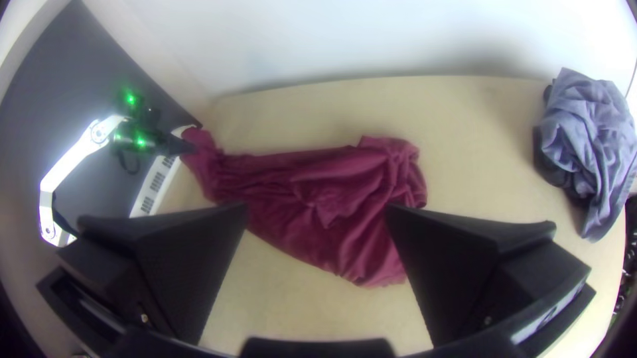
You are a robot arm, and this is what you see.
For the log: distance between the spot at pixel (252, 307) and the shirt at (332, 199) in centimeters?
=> Looks like 24.8 centimeters.
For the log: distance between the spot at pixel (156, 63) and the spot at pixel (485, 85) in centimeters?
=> Looks like 157.2 centimeters.
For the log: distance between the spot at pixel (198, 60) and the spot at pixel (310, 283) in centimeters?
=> Looks like 101.5 centimeters.
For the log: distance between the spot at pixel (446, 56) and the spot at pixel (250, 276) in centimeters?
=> Looks like 66.1 centimeters.
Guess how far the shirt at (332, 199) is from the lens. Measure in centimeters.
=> 33.0 centimeters.
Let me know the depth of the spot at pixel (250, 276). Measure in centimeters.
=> Around 36.1 centimeters.
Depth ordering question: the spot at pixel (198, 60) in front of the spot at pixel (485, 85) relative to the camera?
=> no
